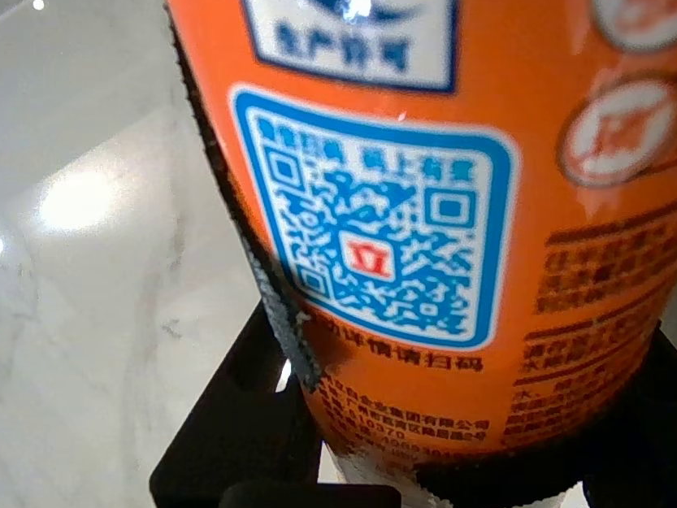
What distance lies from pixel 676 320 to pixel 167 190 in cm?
37.6

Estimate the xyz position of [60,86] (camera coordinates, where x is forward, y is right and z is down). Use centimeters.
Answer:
(35.0, -17.2, -10.4)

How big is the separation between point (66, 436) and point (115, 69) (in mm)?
255

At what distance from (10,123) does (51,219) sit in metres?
0.062

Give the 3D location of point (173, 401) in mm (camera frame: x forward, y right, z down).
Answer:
(387, -116, 105)

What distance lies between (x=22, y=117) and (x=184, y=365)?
0.189 metres

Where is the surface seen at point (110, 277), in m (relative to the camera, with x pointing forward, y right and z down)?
(0.372, -0.151, 0.016)

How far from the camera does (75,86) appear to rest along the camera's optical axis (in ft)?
1.148

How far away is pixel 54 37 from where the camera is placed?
34.4 centimetres

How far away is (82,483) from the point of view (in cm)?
39.9

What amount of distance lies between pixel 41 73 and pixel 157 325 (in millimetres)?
174

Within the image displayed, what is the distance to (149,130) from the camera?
356 millimetres

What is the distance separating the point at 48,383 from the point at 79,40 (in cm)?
22.9

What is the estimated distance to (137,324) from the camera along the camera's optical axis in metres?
0.378

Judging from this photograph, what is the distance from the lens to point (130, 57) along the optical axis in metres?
0.348

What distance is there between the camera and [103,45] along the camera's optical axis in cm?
34.6

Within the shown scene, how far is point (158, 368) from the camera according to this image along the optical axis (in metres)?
0.384

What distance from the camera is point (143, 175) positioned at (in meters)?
0.361
